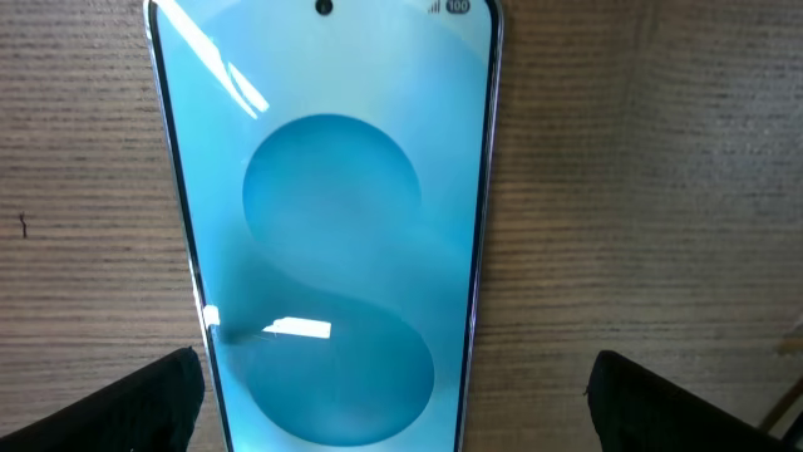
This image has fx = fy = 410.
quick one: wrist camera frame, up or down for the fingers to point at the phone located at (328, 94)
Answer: up
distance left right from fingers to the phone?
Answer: 0.015 m left
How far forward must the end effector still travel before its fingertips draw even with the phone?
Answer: about 0.020 m
